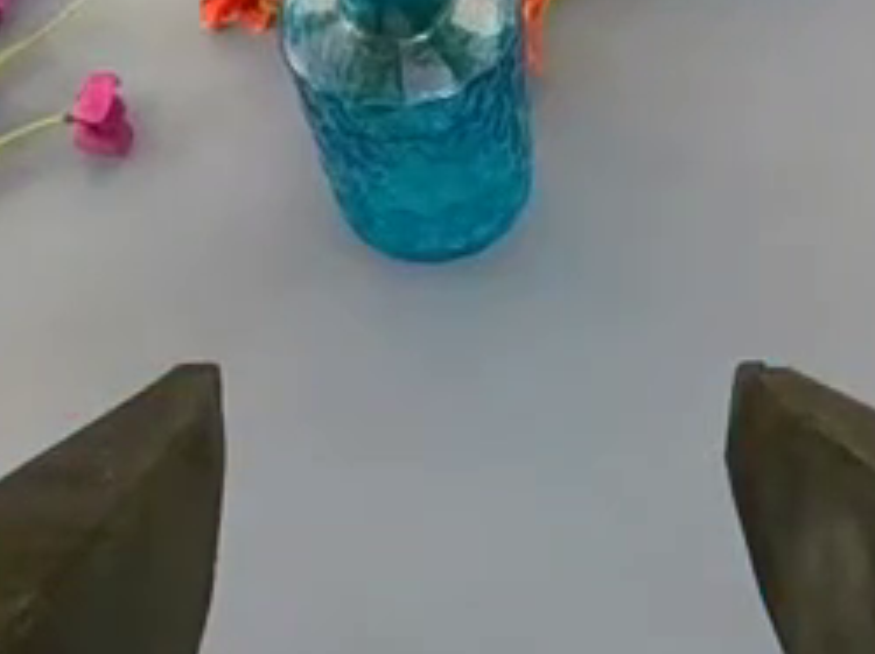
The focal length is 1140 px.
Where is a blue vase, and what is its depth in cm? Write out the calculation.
Location: (411, 96)
Edges: (310, 125), (521, 51)
Span in pixels = sqrt((521 - 310)**2 + (125 - 51)**2) = 224 px
Actual span ~ 5.8 cm
Distance = focal length * actual span / span in pixels = 1140 * 5.8 / 224 = 29.5 cm
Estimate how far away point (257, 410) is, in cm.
32.9
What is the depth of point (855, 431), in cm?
8.9
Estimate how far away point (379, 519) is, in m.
0.309
